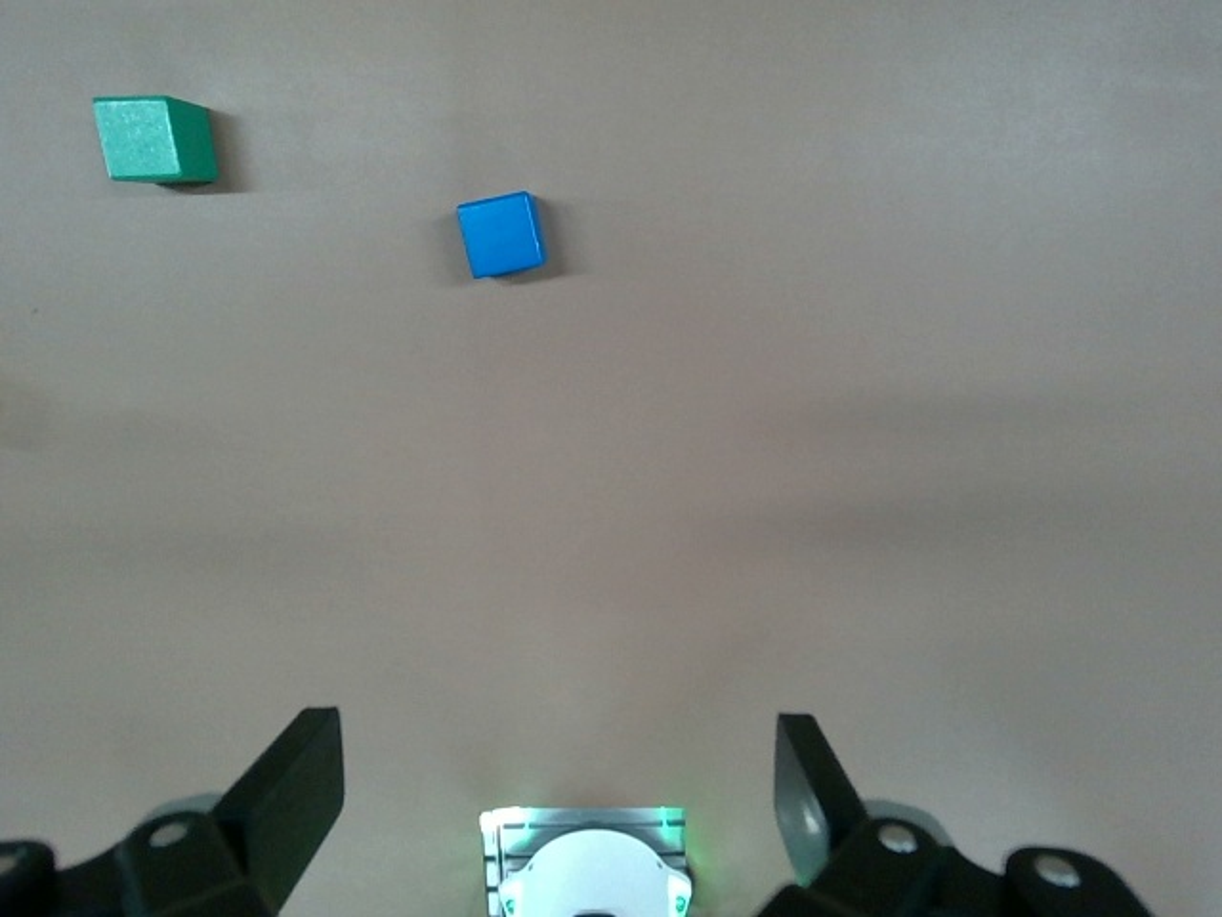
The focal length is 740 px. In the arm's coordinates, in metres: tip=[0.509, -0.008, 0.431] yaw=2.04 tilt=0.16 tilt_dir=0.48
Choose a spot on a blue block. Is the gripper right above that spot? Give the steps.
Blue block: at (503, 234)
Going straight down, the gripper lands at: (594, 386)
Gap right in the picture ≈ -0.060 m
Gap up in the picture ≈ 0.114 m
Picture right, in the arm's axes = (cos(yaw), sin(yaw)) = (cos(2.04), sin(2.04)) = (-0.452, 0.892)
Picture up, in the arm's axes = (-sin(yaw), cos(yaw)) = (-0.892, -0.452)
Move = gap right × picture right + gap up × picture up = -0.060 × (-0.452, 0.892) + 0.114 × (-0.892, -0.452) = (-0.075, -0.105) m
Target = tip + move = (0.509, -0.008) + (-0.075, -0.105) = (0.434, -0.113) m
Distance to move = √((-0.075)² + (-0.105)²) = 0.129 m
Lined up (within 0.02 m)? 0.129 ≥ 0.02, so no
